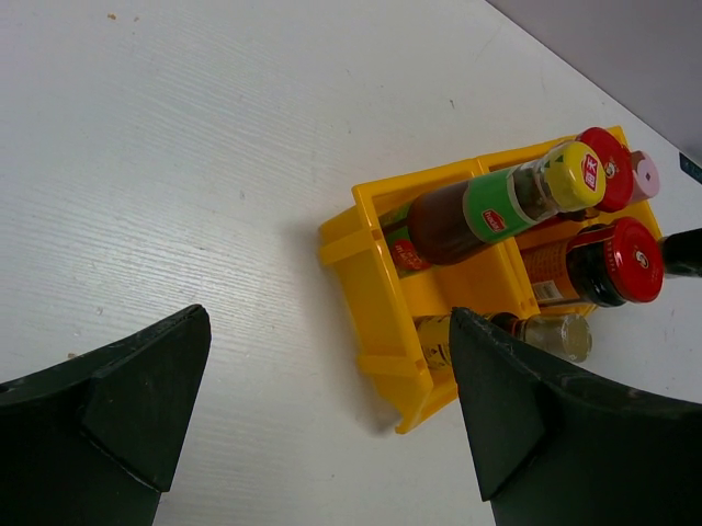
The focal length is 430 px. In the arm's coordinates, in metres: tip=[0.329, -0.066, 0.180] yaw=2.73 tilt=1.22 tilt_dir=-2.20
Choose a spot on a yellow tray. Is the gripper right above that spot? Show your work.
Yellow tray: pixel (490, 282)
Going straight down, the gripper lands at: (209, 348)
Gap right in the picture ≈ 0.202 m
Gap up in the picture ≈ 0.058 m
Picture right, in the arm's axes = (cos(yaw), sin(yaw)) = (cos(2.73), sin(2.73)) = (-0.916, 0.400)
Picture up, in the arm's axes = (-sin(yaw), cos(yaw)) = (-0.400, -0.916)
Move = gap right × picture right + gap up × picture up = 0.202 × (-0.916, 0.400) + 0.058 × (-0.400, -0.916) = (-0.208, 0.028) m
Target = tip + move = (0.329, -0.066) + (-0.208, 0.028) = (0.121, -0.038) m
Length of the move = √((-0.208)² + 0.028²) = 0.210 m
Lined up (within 0.02 m)? 0.210 ≥ 0.02, so no
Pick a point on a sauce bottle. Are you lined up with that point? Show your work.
Sauce bottle: pixel (452, 221)
Going straight down, the gripper lands at: (209, 348)
Gap right in the picture ≈ 0.105 m
Gap up in the picture ≈ 0.071 m
Picture right, in the arm's axes = (cos(yaw), sin(yaw)) = (cos(2.73), sin(2.73)) = (-0.916, 0.400)
Picture up, in the arm's axes = (-sin(yaw), cos(yaw)) = (-0.400, -0.916)
Move = gap right × picture right + gap up × picture up = 0.105 × (-0.916, 0.400) + 0.071 × (-0.400, -0.916) = (-0.125, -0.023) m
Target = tip + move = (0.329, -0.066) + (-0.125, -0.023) = (0.204, -0.089) m
Length of the move = √((-0.125)² + (-0.023)²) = 0.127 m
Lined up (within 0.02 m)? 0.127 ≥ 0.02, so no
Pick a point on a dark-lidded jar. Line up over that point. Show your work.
Dark-lidded jar: pixel (610, 265)
Going straight down, the gripper lands at: (209, 348)
Gap right in the picture ≈ 0.242 m
Gap up in the picture ≈ 0.060 m
Picture right, in the arm's axes = (cos(yaw), sin(yaw)) = (cos(2.73), sin(2.73)) = (-0.916, 0.400)
Picture up, in the arm's axes = (-sin(yaw), cos(yaw)) = (-0.400, -0.916)
Move = gap right × picture right + gap up × picture up = 0.242 × (-0.916, 0.400) + 0.060 × (-0.400, -0.916) = (-0.246, 0.042) m
Target = tip + move = (0.329, -0.066) + (-0.246, 0.042) = (0.083, -0.024) m
Length of the move = √((-0.246)² + 0.042²) = 0.250 m
Lined up already (within 0.02 m)? 0.250 ≥ 0.02, so no
